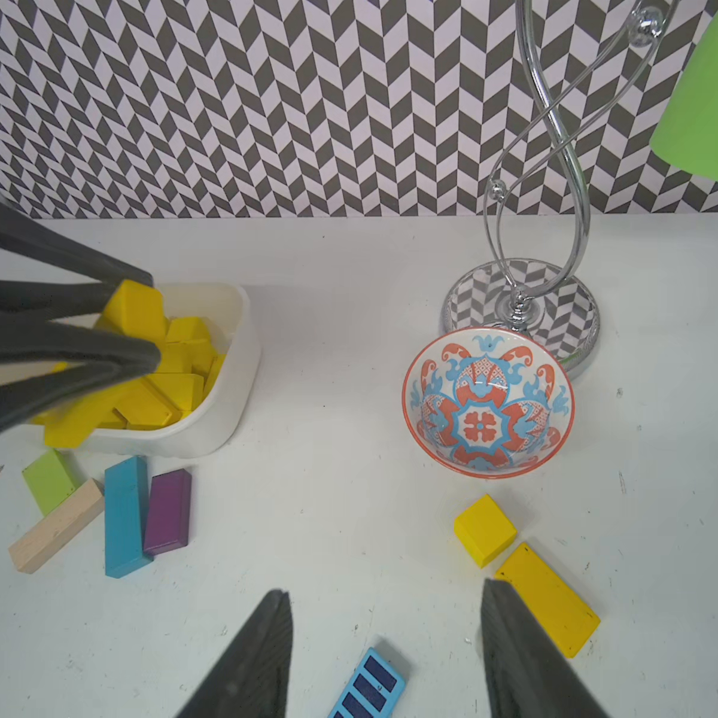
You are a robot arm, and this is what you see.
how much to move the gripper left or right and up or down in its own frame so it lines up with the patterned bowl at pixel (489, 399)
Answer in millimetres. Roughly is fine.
105 to the right, 82 down
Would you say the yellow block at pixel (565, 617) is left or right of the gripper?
right
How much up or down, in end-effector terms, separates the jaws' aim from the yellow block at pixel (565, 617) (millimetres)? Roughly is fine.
153 down
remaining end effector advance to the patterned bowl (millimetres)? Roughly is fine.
233
